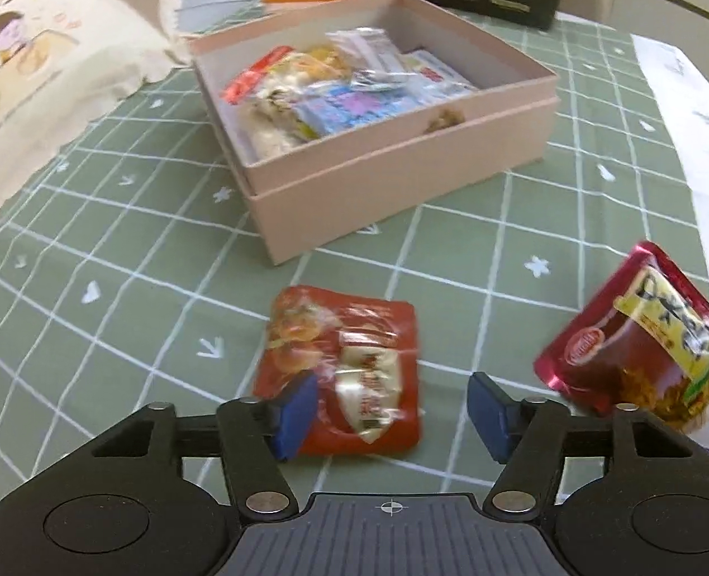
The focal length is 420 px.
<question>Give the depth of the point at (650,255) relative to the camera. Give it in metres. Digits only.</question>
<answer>0.171</answer>
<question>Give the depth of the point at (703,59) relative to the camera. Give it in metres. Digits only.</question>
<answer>0.765</answer>
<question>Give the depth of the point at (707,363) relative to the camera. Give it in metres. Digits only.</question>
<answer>0.137</answer>
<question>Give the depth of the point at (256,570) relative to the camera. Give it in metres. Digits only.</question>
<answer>0.046</answer>
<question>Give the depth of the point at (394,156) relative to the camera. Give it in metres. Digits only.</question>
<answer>0.199</answer>
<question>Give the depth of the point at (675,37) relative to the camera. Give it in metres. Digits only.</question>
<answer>0.772</answer>
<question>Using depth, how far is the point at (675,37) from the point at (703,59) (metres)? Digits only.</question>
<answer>0.116</answer>
